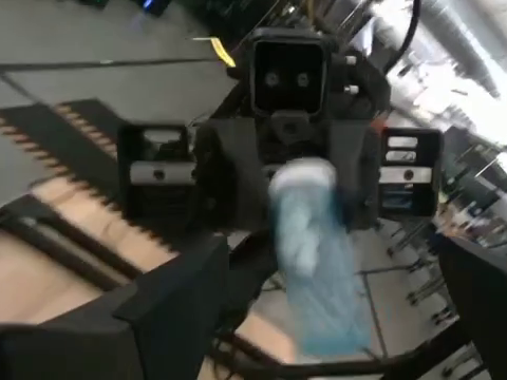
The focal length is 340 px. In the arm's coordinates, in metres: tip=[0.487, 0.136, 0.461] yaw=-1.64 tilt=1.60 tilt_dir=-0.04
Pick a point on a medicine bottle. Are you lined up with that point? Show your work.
Medicine bottle: at (314, 268)
Spot straight below the gripper: (297, 292)
Error right in the picture ≈ 0.002 m
Error up in the picture ≈ 0.009 m
Picture right, in the arm's axes = (cos(yaw), sin(yaw)) = (cos(-1.64), sin(-1.64)) = (-0.069, -0.998)
Picture up, in the arm's axes = (-sin(yaw), cos(yaw)) = (0.998, -0.069)
Move = error right × picture right + error up × picture up = 0.002 × (-0.069, -0.998) + 0.009 × (0.998, -0.069) = (0.009, -0.003) m
New position = tip + move = (0.487, 0.136) + (0.009, -0.003) = (0.496, 0.133) m
Distance to move = √(0.009² + (-0.003)²) = 0.009 m
Lined up (within 0.02 m)? 0.009 < 0.02, so yes
